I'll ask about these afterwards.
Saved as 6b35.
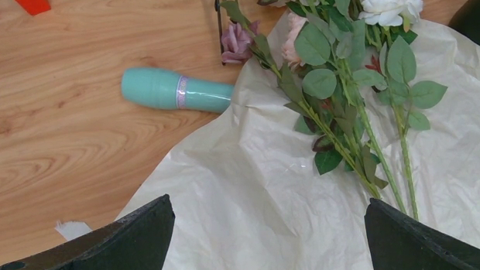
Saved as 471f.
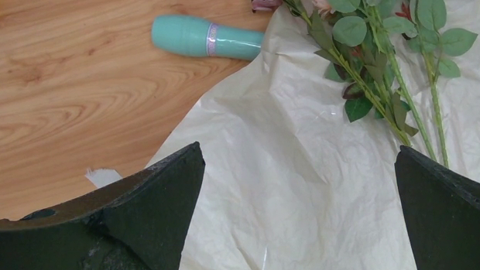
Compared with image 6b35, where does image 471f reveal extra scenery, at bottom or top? bottom
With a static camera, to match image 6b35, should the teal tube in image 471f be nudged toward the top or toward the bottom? toward the bottom
